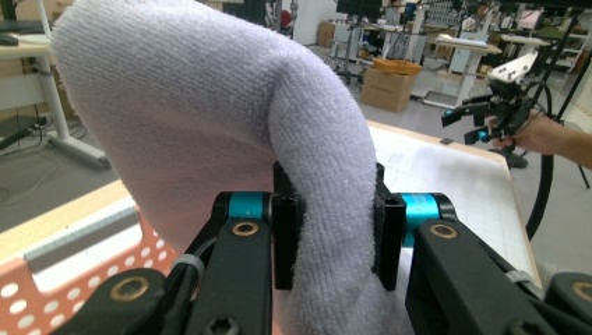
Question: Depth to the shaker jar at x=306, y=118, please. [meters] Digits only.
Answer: Not in view

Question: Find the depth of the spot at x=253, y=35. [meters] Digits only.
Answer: 0.08

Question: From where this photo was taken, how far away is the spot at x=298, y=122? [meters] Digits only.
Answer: 0.08

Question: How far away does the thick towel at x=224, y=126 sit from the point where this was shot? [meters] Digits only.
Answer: 0.09

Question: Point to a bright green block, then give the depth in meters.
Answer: Can't see any bright green block

